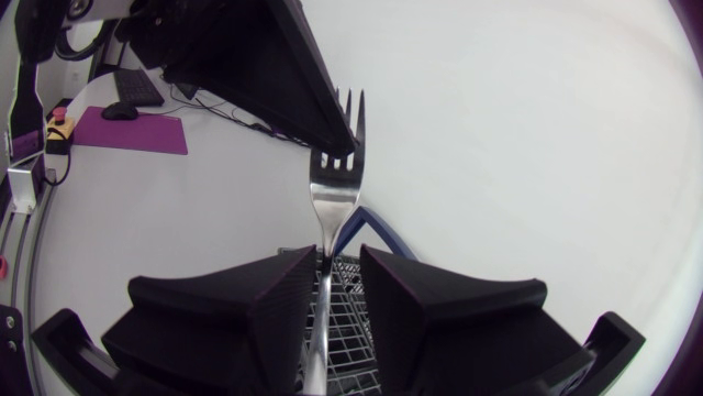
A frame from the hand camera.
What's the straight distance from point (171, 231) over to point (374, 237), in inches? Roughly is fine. Just about 20 inches.
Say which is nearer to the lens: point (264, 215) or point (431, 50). Going with point (264, 215).
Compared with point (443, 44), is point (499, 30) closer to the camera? yes
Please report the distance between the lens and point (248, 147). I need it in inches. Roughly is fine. Close to 31 inches.
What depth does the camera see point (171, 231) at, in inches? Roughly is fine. Point (171, 231) sits about 14 inches away.
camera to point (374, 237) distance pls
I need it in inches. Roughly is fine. The camera is 27 inches from point (374, 237).
